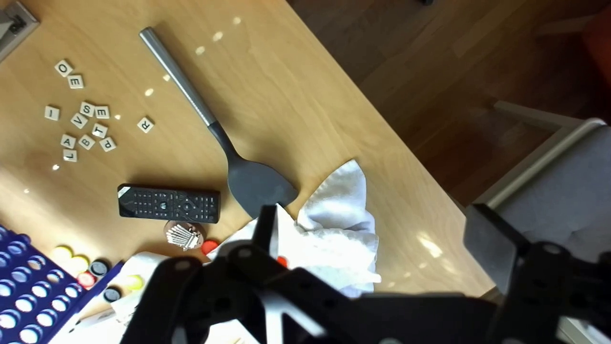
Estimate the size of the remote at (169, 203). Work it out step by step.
Real span ≈ 16.0 cm
Endpoints: (118, 199), (219, 208)
Span in the image = sqrt((219 - 118)^2 + (208 - 199)^2) = 101 px
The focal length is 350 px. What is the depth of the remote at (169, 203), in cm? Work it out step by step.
Distance from the camera = focal length * real span / span in the image = 350 * 16.0 / 101 = 55.4 cm
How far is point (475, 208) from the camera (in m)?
0.152
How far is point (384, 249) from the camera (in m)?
0.634
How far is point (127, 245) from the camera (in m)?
0.618
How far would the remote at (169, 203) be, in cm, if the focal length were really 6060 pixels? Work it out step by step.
Distance from the camera = focal length * real span / span in the image = 6060 * 16.0 / 101 = 960.0 cm
